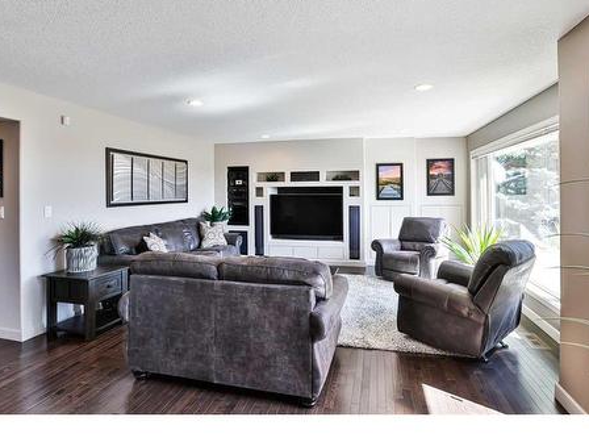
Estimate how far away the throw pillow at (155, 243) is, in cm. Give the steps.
Edges: (143, 236), (168, 251)
Physical size ≈ 37.5 cm
Apparent size = sqrt((168 - 143)^2 + (251 - 236)^2) = 29 px
Focal length ≈ 330 px
Distance = focal length * physical size / apparent size = 330 * 37.5 / 29 = 426.7 cm
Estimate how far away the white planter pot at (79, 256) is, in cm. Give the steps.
Edges: (65, 258), (97, 258)
Physical size ≈ 33.2 cm
Apparent size = 97 - 65 = 32 px
Distance = focal length * physical size / apparent size = 330 * 33.2 / 32 = 342.4 cm
